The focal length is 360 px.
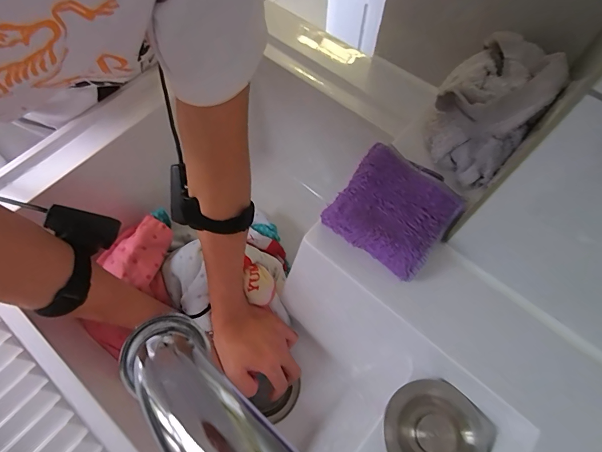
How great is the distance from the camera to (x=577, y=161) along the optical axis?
423mm

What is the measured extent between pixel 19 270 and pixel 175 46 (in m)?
0.229

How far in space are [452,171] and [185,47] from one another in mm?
270

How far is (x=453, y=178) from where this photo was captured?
0.365 meters

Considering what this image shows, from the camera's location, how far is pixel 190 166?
1.145 feet

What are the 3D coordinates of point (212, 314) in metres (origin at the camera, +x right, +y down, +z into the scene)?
(-0.111, 0.111, 0.452)

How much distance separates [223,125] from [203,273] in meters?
0.221

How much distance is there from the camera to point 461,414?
0.314 m

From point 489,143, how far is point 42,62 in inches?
13.53

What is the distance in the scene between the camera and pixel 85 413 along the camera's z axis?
334mm

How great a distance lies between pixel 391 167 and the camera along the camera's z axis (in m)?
0.340

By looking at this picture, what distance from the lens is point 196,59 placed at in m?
0.257

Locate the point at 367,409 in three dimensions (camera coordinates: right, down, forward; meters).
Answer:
(0.087, 0.240, 0.475)

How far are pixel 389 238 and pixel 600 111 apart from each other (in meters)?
0.265

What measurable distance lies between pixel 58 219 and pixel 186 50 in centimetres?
23.5

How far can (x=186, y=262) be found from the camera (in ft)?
1.578

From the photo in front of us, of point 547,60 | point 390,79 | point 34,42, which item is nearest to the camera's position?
point 34,42

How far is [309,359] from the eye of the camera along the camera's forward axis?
1.761ft

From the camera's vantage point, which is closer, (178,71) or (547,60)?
(178,71)

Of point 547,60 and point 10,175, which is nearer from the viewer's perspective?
point 547,60

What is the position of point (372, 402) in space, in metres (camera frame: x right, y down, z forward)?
(0.092, 0.229, 0.473)

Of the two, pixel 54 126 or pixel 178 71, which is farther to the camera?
pixel 54 126

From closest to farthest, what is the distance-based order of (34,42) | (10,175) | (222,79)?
(34,42) → (222,79) → (10,175)
